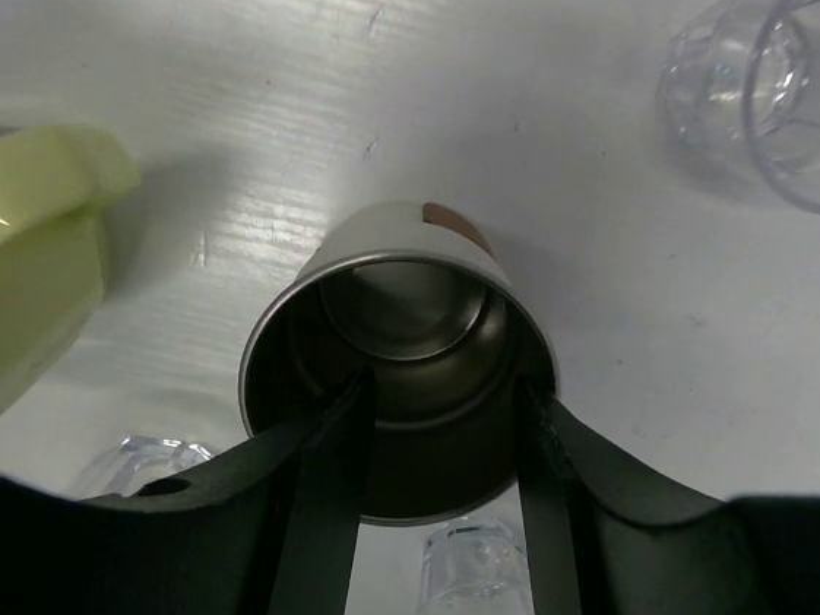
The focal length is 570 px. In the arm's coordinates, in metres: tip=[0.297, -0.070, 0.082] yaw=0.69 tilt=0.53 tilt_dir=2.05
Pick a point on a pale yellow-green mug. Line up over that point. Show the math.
Pale yellow-green mug: pixel (63, 173)
Going straight down, the gripper lands at: (429, 306)
Error right in the picture ≈ -0.072 m
Error up in the picture ≈ 0.057 m
Picture right, in the arm's axes = (cos(yaw), sin(yaw)) = (cos(0.69), sin(0.69)) = (0.771, 0.637)
Picture up, in the arm's axes = (-sin(yaw), cos(yaw)) = (-0.637, 0.771)
Move = error right × picture right + error up × picture up = -0.072 × (0.771, 0.637) + 0.057 × (-0.637, 0.771) = (-0.092, -0.002) m
Goal = tip + move = (0.297, -0.070) + (-0.092, -0.002) = (0.205, -0.072) m
Length of the move = √((-0.092)² + (-0.002)²) = 0.092 m
Lined up to begin with (within 0.02 m)? 0.092 ≥ 0.02, so no
